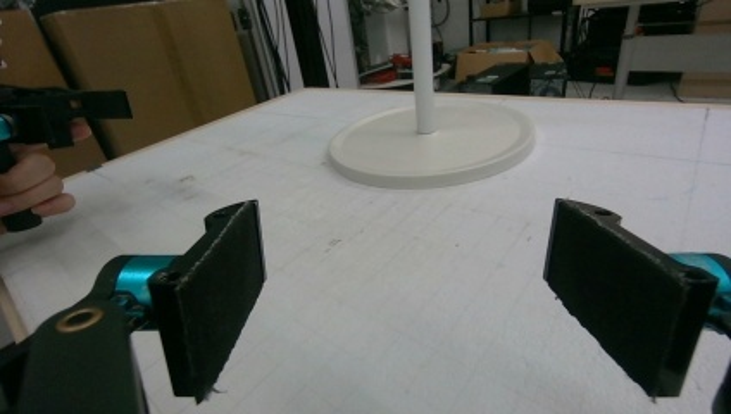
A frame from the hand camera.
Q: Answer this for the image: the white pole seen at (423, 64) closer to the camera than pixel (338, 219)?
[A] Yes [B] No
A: [B]
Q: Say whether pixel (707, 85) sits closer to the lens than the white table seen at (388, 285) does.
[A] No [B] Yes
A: [A]
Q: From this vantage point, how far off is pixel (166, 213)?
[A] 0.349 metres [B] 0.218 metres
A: [A]
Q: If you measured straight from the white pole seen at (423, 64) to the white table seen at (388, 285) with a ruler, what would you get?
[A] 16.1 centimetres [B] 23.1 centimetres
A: [B]
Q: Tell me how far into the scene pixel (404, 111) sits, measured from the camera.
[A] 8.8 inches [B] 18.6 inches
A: [B]
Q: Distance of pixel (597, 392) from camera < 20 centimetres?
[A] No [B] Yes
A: [B]
